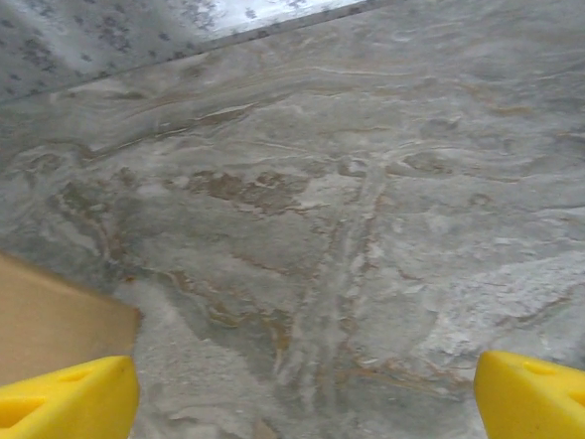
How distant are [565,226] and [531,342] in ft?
0.284

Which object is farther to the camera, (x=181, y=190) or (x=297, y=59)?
(x=297, y=59)

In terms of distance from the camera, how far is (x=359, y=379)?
250 millimetres

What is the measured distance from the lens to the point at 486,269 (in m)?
0.262

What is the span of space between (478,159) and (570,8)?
0.635 feet

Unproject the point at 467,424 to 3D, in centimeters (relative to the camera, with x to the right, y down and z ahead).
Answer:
(10.3, 12.1, 22.2)

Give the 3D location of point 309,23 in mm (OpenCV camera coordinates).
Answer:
(20, -230, 457)

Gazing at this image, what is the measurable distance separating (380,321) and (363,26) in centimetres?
32.4

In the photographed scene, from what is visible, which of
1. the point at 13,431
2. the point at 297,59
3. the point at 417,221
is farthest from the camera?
the point at 297,59

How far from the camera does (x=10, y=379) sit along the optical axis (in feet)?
0.714

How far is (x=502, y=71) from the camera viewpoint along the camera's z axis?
1.122 feet

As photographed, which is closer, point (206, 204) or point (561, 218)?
point (561, 218)

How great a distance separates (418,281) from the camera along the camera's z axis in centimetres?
27.1

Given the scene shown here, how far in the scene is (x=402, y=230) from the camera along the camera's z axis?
0.961 feet

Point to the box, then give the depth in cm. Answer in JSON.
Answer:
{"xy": [33, 325], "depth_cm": 22.5}

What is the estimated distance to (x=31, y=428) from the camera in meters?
0.064

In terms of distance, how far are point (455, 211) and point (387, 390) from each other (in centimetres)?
13.9

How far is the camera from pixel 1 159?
484 mm
